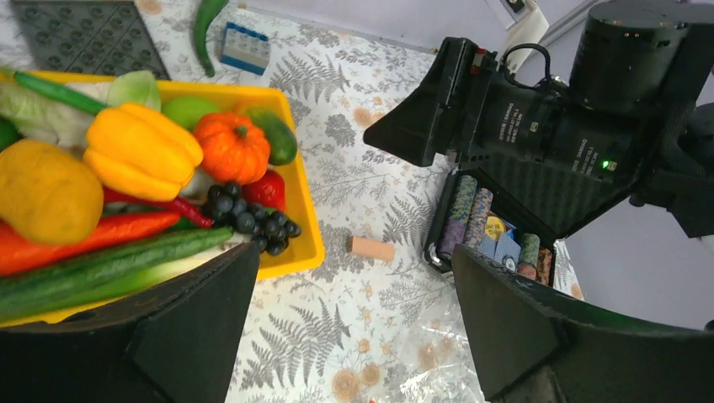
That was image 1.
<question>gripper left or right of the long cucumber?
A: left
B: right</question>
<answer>B: right</answer>
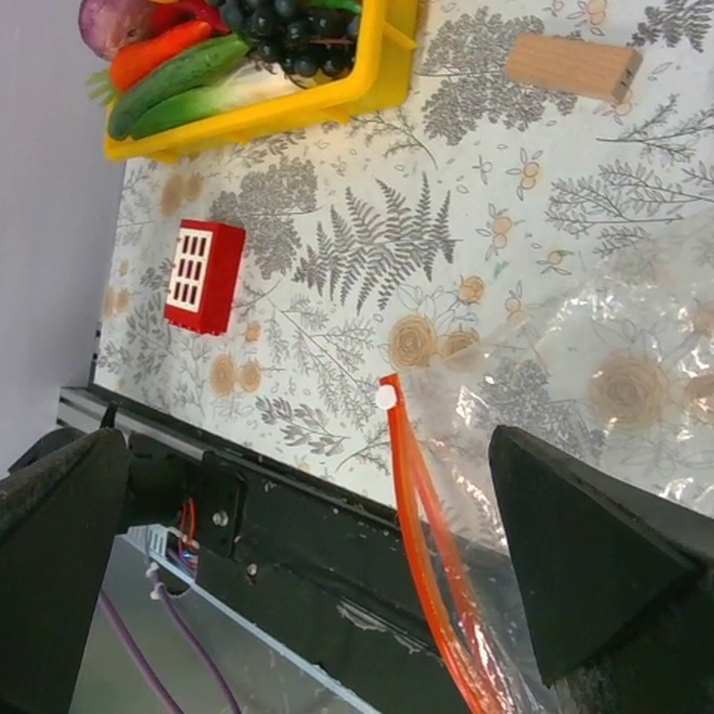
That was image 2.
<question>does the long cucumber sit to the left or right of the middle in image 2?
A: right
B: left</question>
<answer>B: left</answer>
